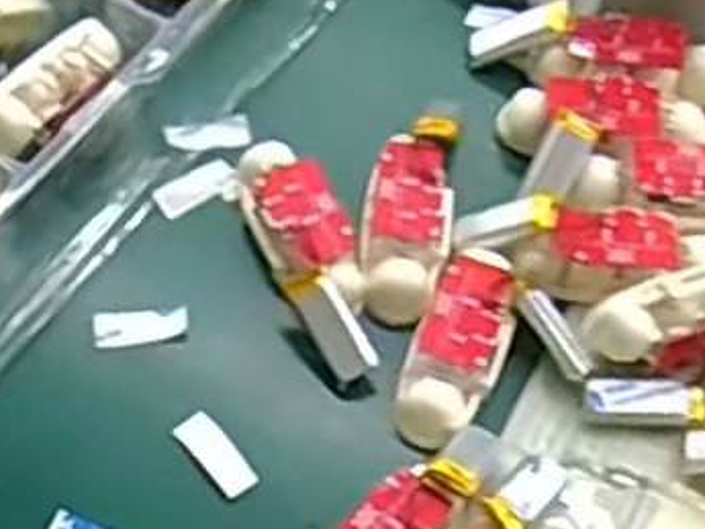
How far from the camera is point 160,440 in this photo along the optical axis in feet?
1.247

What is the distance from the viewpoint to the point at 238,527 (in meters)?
0.366

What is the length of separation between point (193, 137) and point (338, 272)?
7.1cm

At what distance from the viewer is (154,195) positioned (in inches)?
16.60

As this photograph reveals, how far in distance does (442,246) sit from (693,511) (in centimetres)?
10.5

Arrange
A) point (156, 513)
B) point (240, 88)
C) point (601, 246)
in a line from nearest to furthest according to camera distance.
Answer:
point (156, 513)
point (601, 246)
point (240, 88)

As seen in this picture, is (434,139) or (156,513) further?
(434,139)

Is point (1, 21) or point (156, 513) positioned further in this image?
point (1, 21)

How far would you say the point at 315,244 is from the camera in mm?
396

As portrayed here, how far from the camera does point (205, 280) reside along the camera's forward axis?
41.2 centimetres

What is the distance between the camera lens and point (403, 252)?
0.403 metres

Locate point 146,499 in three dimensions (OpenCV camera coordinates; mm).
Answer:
(-57, 65, 369)

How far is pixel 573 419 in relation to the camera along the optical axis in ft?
1.274

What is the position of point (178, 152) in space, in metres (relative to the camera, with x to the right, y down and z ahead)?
(-0.055, -0.036, 0.430)

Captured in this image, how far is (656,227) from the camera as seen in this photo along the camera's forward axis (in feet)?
1.338

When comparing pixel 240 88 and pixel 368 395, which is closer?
pixel 368 395

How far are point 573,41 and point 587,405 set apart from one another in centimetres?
12.7

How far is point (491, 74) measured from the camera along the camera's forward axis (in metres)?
0.467

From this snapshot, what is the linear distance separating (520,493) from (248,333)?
9.6 cm

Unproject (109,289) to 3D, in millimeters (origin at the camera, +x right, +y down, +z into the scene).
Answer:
(-73, 7, 405)

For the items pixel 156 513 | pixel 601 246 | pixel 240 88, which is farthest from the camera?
pixel 240 88

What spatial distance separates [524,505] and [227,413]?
89 millimetres

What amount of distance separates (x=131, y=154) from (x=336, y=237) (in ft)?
0.250
